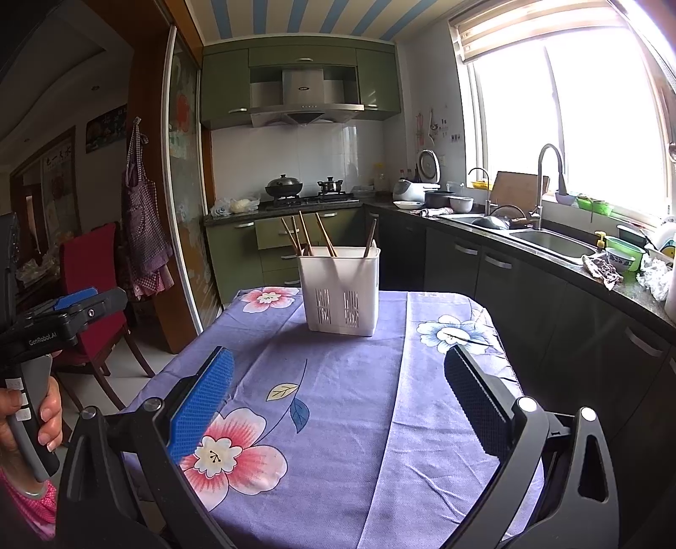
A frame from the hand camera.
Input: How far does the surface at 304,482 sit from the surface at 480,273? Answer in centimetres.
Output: That's roughly 94.8 centimetres.
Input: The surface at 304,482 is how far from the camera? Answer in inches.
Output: Looks like 8.7 inches.
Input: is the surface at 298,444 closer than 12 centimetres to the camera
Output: No
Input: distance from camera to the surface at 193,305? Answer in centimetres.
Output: Depth: 138.4 centimetres.
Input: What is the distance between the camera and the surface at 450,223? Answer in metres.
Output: Close to 1.089 metres.
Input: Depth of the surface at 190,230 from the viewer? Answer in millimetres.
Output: 1531 millimetres or so.
